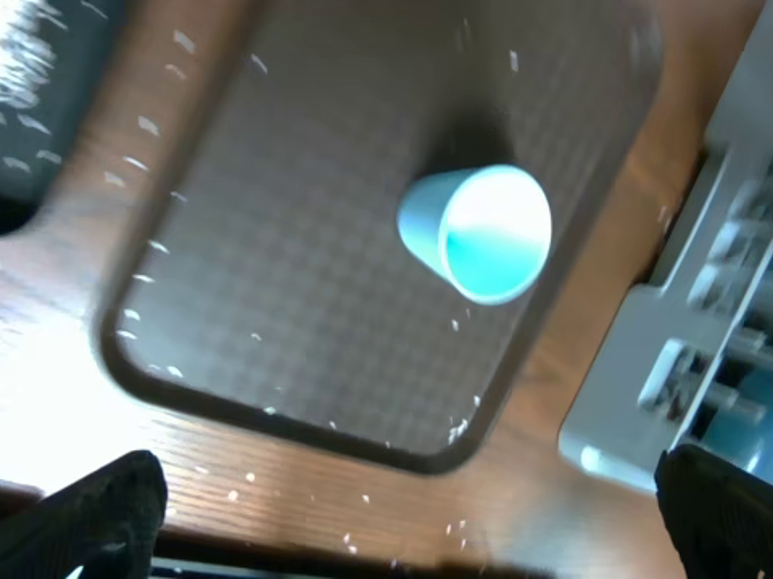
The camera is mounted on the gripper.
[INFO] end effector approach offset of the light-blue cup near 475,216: 255 mm.
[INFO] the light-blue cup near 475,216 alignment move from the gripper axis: Right: 41 mm / down: 34 mm.
